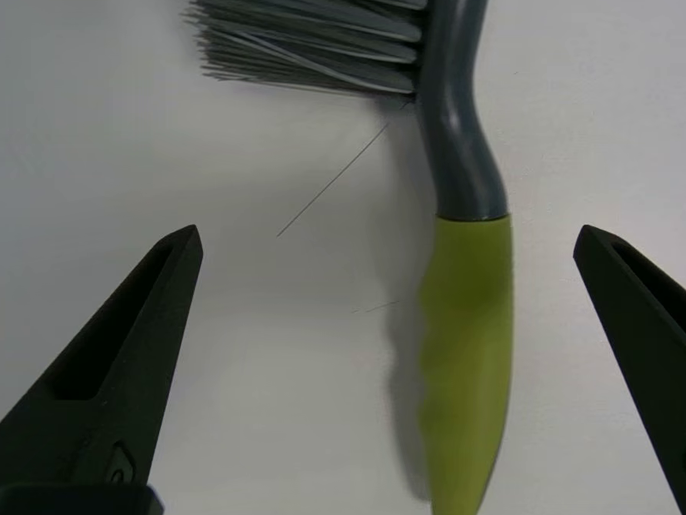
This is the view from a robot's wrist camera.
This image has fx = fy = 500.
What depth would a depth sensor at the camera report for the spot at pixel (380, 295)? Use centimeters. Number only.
17.3

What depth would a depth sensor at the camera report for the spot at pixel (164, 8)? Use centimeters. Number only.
15.9

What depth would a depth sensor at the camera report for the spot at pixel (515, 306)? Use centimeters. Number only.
17.1

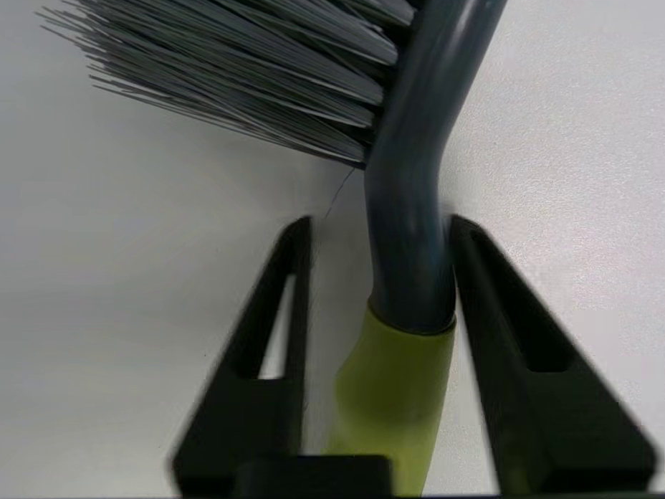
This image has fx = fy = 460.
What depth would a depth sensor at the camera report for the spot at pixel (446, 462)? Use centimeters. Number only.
14.7

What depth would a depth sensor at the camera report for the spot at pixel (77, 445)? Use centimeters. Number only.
15.0

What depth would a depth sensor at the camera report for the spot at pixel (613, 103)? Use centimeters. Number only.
11.7

